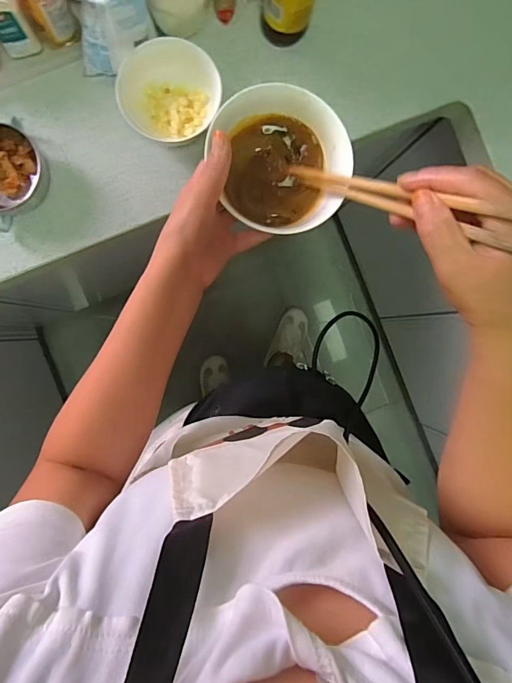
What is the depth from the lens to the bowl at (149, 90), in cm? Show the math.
Opposite edges: (114, 90), (222, 90)
Real size across the view: about 14.2 cm
Apparent size = 222 - 114 = 108 px
Focal length: about 420 px
Distance from the camera = focal length * real size / apparent size = 420 * 14.2 / 108 = 55.2 cm
